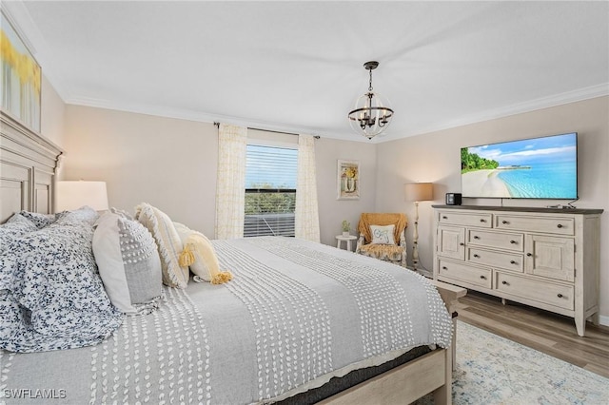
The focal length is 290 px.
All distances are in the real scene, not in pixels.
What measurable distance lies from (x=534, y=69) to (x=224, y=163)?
3745 millimetres

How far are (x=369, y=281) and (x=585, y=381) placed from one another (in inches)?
74.6

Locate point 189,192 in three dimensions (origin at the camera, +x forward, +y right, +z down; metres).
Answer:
(4.07, -1.63, -0.14)

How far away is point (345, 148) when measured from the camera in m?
5.41

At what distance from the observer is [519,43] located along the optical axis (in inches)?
86.7

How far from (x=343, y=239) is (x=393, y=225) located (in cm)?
88

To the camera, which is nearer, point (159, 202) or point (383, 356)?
point (383, 356)

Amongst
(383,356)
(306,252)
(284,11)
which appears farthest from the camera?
(306,252)

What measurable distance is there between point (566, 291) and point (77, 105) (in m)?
5.76

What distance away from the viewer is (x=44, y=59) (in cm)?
247

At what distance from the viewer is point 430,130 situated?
4.68 metres

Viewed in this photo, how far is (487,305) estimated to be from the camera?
3.51 meters

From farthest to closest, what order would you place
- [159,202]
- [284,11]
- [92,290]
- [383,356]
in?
[159,202], [284,11], [383,356], [92,290]

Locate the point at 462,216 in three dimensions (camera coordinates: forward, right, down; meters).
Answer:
(3.81, 2.11, 0.18)

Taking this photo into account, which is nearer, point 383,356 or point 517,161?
point 383,356

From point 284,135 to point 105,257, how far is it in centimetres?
390

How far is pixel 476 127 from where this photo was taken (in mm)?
4078

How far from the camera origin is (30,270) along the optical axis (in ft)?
2.96

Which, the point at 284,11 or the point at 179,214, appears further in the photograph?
the point at 179,214

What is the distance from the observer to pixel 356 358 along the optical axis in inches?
54.5

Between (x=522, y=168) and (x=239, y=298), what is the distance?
12.4 feet

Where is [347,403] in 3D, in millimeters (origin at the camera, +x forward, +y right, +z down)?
(1353, 204, 950)

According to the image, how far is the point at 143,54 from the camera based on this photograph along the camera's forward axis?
8.03 feet
